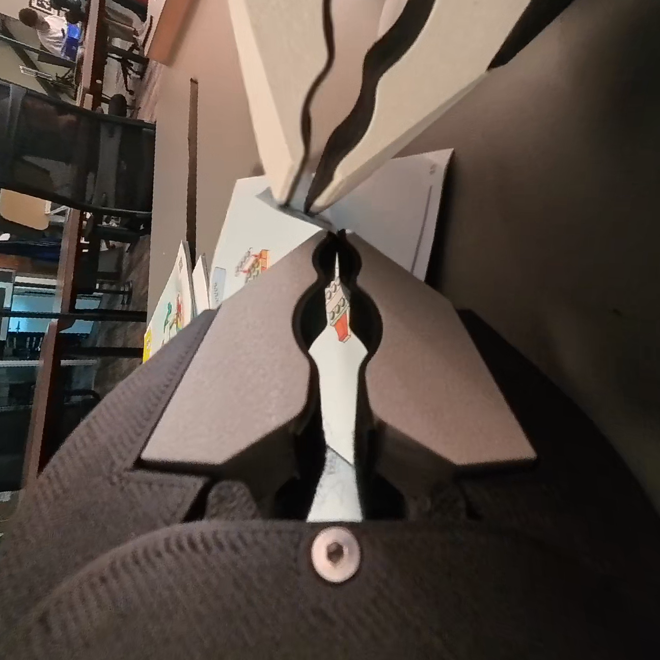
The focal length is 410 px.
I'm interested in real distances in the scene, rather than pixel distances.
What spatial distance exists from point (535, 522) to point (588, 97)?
104 mm

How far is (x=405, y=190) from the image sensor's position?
0.484 feet

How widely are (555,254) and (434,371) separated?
0.183ft

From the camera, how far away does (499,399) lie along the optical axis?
76mm

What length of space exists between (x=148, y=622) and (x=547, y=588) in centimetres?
4.5

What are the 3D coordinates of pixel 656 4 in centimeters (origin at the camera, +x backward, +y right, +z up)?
(-8.6, 7.8, 7.8)

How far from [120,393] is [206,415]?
18 millimetres

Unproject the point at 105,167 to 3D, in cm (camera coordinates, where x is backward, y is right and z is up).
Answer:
(-176.4, -100.0, 73.4)

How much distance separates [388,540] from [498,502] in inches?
0.74

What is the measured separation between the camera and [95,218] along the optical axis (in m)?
1.823

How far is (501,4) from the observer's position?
75 millimetres

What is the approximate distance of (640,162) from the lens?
90mm

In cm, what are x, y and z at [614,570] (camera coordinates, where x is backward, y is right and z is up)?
(-5.6, 3.6, -3.0)

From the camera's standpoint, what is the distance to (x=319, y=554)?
0.055 m

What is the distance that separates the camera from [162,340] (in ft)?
1.374

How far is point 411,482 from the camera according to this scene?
74 millimetres

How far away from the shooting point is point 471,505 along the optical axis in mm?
63
